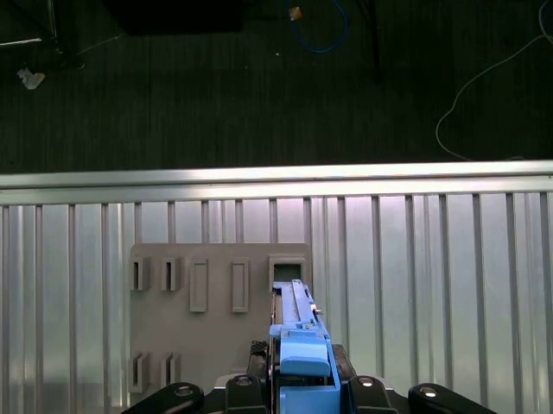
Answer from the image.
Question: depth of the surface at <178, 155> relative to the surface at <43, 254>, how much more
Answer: 820mm.

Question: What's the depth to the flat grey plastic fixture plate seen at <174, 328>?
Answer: 388mm.

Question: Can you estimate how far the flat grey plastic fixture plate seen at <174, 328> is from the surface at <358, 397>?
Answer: 330mm.

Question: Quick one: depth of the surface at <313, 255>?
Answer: 396mm.

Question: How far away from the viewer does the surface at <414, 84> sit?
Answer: 1232mm.

